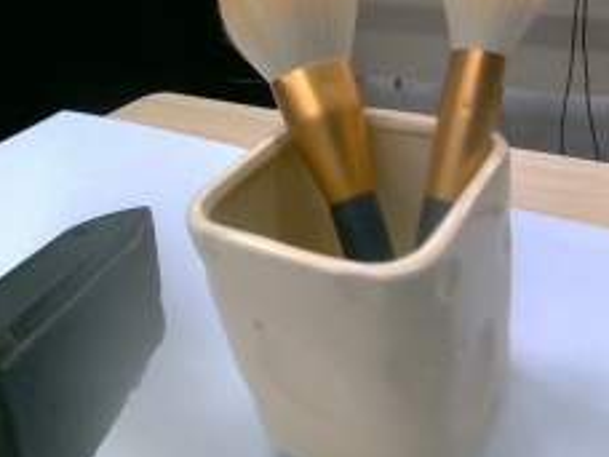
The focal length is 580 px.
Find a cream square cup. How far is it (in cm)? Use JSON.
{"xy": [369, 343], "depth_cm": 14.7}
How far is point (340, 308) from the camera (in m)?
0.144
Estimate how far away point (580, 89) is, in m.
1.433
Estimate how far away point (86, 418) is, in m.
0.070
